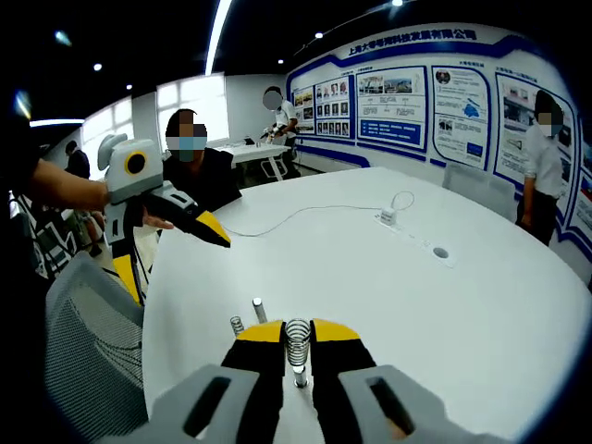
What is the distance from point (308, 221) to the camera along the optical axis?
1.669 ft

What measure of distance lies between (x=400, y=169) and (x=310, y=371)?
2510mm

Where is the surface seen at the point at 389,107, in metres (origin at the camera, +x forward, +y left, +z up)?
(1.910, -1.137, 1.519)

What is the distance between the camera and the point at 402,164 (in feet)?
6.862

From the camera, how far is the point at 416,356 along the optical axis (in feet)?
0.580

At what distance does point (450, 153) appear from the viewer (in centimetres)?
145.5

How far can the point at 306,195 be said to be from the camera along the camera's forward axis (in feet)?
2.229

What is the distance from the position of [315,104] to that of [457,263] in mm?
3813

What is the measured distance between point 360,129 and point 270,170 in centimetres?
145.8

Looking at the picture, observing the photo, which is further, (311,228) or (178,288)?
(311,228)

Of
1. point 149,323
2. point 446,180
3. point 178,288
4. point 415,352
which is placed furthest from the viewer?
point 446,180

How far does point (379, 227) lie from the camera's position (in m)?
0.468

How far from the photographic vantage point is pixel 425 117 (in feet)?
5.062

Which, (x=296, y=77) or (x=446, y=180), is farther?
(x=296, y=77)

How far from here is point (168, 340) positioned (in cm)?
20.7

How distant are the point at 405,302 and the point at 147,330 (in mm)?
422

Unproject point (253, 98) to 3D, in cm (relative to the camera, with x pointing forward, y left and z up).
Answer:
(377.2, 106.5, 307.3)
